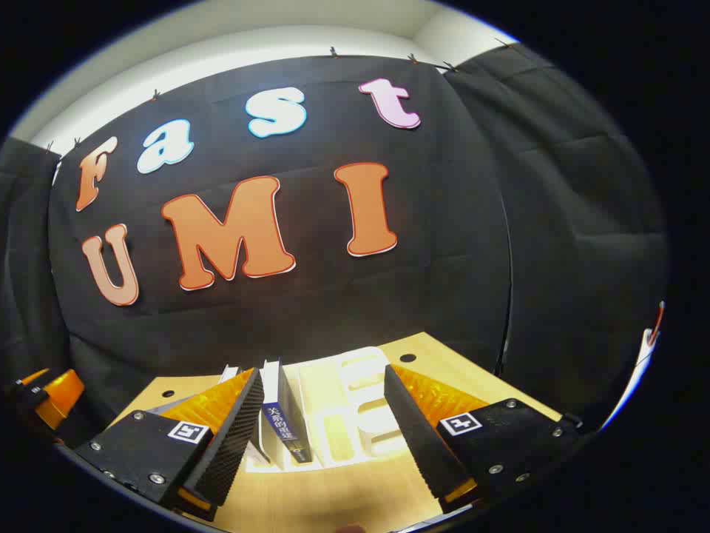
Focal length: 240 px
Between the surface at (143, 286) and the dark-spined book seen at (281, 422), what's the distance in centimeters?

65.3

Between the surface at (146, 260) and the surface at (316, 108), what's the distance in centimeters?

74.8

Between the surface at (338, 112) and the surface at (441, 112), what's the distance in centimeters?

40.4

